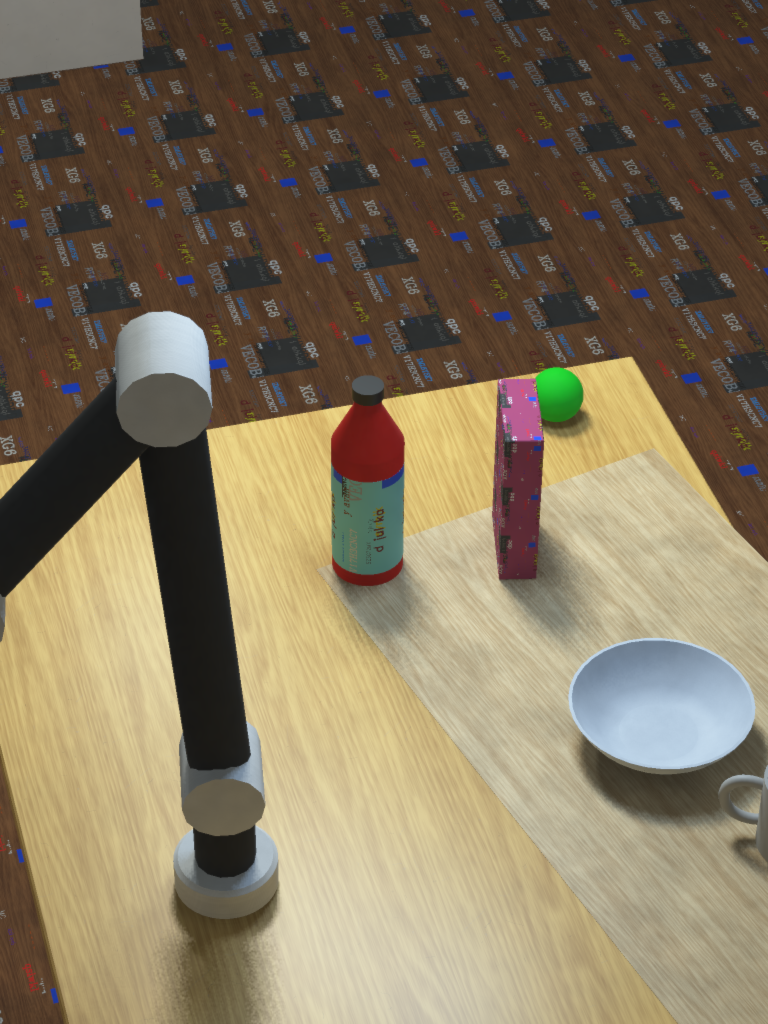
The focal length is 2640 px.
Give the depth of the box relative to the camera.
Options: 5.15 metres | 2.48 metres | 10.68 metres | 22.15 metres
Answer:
2.48 metres
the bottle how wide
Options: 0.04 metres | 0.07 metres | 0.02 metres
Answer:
0.07 metres
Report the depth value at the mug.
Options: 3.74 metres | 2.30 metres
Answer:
2.30 metres
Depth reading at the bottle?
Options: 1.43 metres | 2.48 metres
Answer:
2.48 metres
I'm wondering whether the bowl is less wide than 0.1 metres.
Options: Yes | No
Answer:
No
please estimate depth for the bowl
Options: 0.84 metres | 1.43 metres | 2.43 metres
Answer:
2.43 metres
